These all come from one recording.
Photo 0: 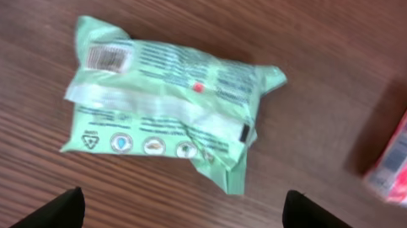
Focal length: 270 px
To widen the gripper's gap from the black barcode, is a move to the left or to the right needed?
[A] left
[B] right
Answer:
[A] left
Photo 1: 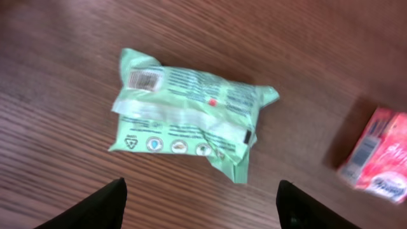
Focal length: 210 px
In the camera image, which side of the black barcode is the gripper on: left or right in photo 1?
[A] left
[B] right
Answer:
[A] left
